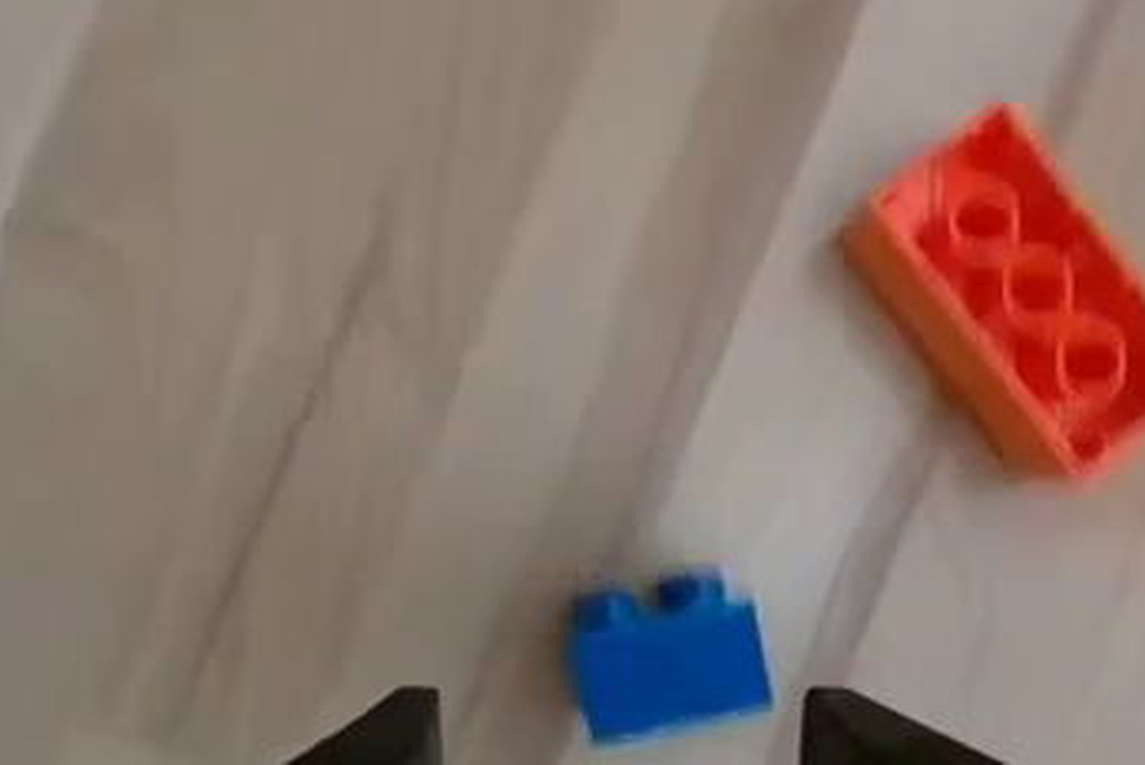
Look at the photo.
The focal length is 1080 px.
(1) Check the length of the longer orange-red block at 1044,336. (in inches)
Solution: 2.5
